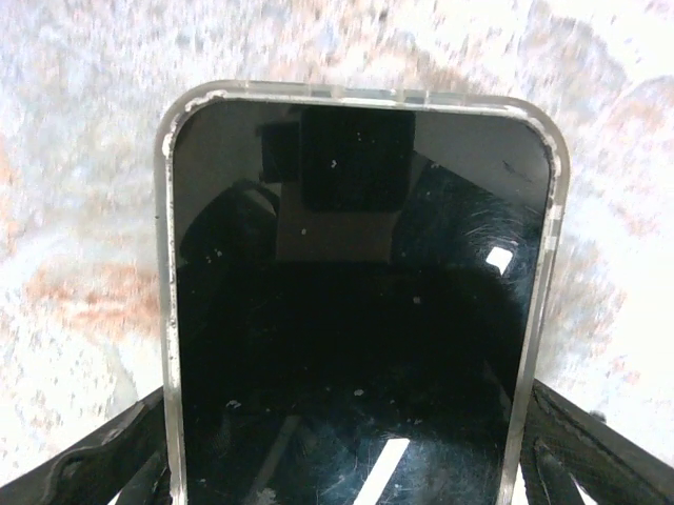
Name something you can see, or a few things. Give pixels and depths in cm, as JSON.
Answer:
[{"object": "phone case", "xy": [358, 94], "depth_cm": 7.5}]

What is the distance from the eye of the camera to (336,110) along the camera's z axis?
73 mm

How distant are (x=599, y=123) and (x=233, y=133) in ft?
0.233

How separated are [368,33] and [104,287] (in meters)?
0.090

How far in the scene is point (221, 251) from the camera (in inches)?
3.11

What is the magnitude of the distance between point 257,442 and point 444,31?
0.302 ft

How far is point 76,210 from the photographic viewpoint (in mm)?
104

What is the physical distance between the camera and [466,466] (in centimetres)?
8.4

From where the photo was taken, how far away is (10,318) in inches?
4.56

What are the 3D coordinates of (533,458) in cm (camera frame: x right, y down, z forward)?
(4.0, 4.2, 8.4)

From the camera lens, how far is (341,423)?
8.3cm

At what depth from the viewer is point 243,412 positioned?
8.4 centimetres

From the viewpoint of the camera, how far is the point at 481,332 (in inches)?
3.11

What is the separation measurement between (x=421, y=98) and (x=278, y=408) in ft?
0.218

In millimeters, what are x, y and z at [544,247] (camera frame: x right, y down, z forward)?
(38, -1, 77)
